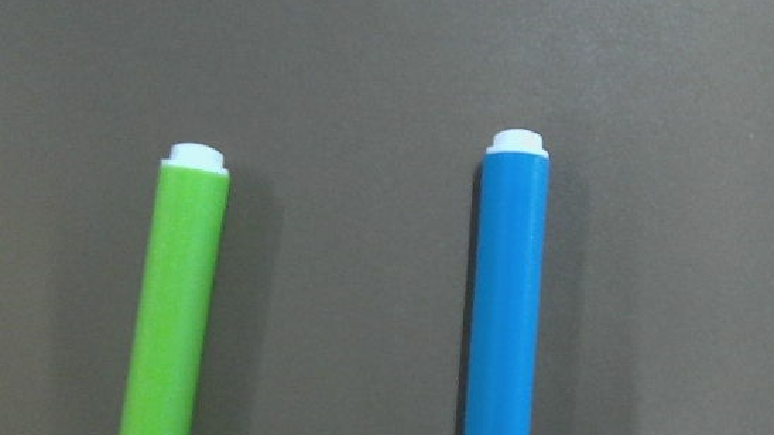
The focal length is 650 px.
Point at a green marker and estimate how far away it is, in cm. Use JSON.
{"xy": [167, 356], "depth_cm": 14.6}
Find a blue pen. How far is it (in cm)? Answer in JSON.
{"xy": [502, 356], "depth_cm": 15.0}
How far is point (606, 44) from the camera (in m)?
0.167
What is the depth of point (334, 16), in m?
0.164
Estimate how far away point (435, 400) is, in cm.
16.1
